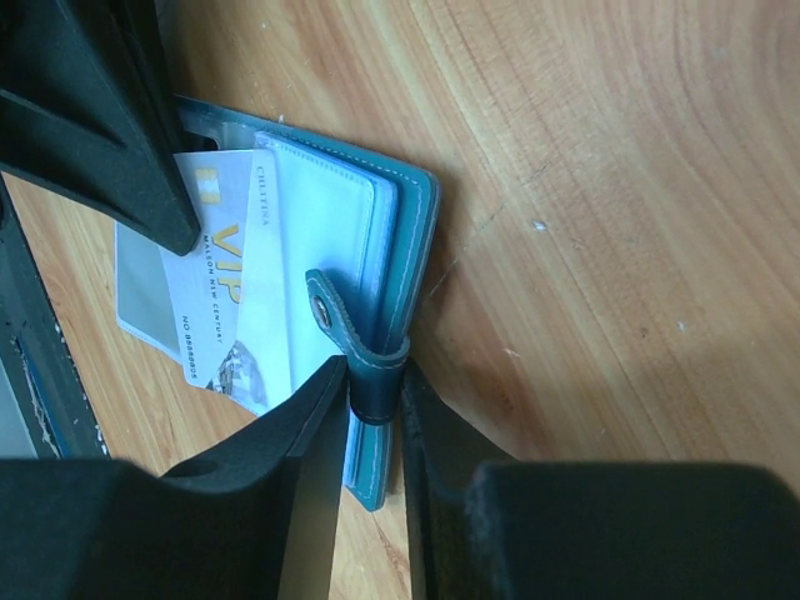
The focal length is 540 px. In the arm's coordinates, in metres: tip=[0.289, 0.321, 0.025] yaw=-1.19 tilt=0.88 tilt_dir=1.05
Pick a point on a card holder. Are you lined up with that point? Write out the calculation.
Card holder: pixel (370, 303)
Going straight down, the gripper lands at: (390, 359)
Gap right in the image ≈ 0.002 m
Gap up in the image ≈ 0.019 m
Image right, in the arm's axes = (cos(yaw), sin(yaw)) = (cos(-1.19), sin(-1.19)) = (0.372, -0.928)
Image up, in the arm's axes = (-sin(yaw), cos(yaw)) = (0.928, 0.372)
Move = gap right × image right + gap up × image up = 0.002 × (0.372, -0.928) + 0.019 × (0.928, 0.372) = (0.018, 0.005) m
Goal = tip + move = (0.289, 0.321) + (0.018, 0.005) = (0.307, 0.326) m
Distance to move = √(0.018² + 0.005²) = 0.019 m
Lined up (within 0.02 m)? 0.019 < 0.02, so yes
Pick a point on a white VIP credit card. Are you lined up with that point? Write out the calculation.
White VIP credit card: pixel (228, 278)
Going straight down, the gripper lands at: (390, 359)
Gap right in the image ≈ -0.061 m
Gap up in the image ≈ 0.019 m
Image right, in the arm's axes = (cos(yaw), sin(yaw)) = (cos(-1.19), sin(-1.19)) = (0.372, -0.928)
Image up, in the arm's axes = (-sin(yaw), cos(yaw)) = (0.928, 0.372)
Move = gap right × image right + gap up × image up = -0.061 × (0.372, -0.928) + 0.019 × (0.928, 0.372) = (-0.005, 0.064) m
Goal = tip + move = (0.289, 0.321) + (-0.005, 0.064) = (0.284, 0.385) m
Distance to move = √((-0.005)² + 0.064²) = 0.064 m
Lined up (within 0.02 m)? 0.064 ≥ 0.02, so no
